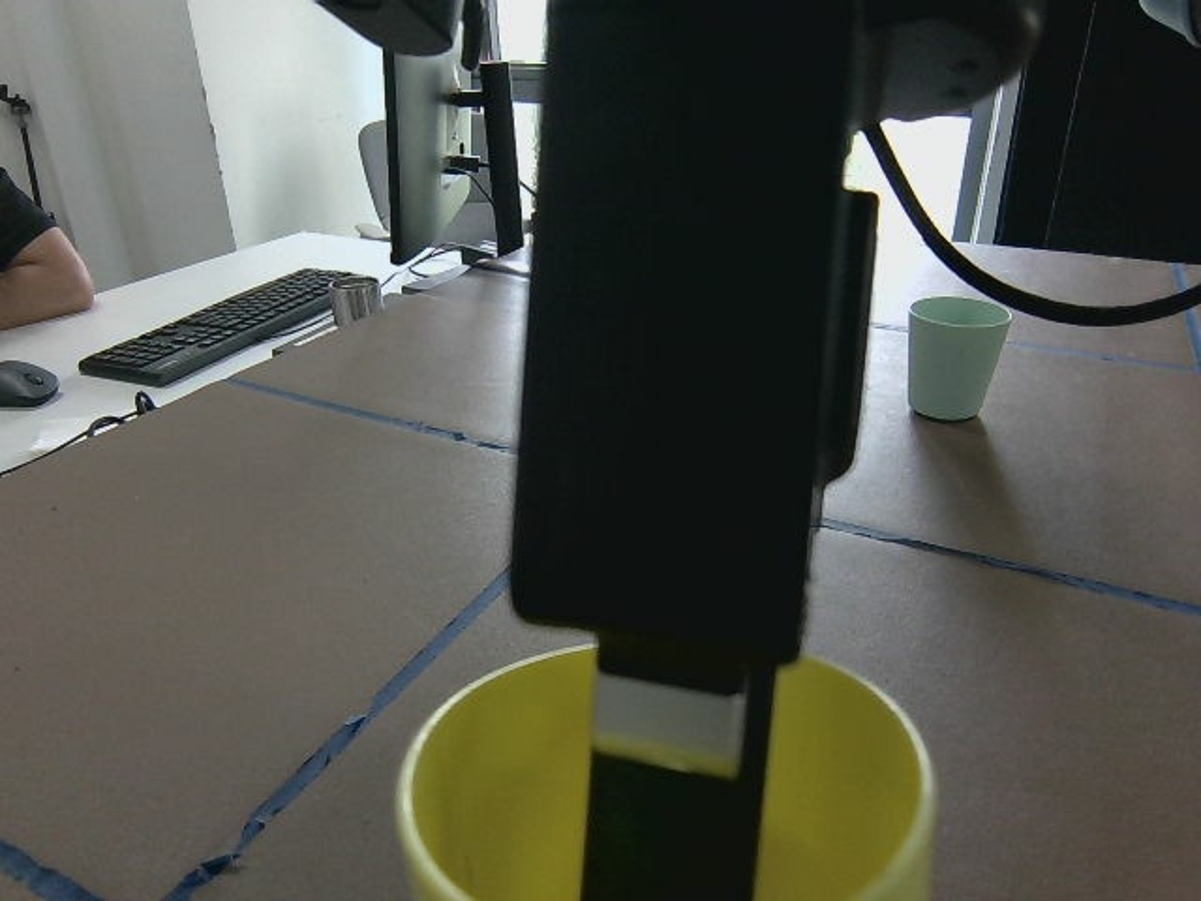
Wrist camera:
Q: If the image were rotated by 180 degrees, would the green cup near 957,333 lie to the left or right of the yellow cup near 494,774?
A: left
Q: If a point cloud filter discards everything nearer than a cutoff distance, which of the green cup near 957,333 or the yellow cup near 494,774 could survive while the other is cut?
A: the green cup
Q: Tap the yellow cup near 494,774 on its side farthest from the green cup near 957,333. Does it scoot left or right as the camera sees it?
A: right
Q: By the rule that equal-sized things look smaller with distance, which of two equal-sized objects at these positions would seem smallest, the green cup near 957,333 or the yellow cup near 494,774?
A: the green cup
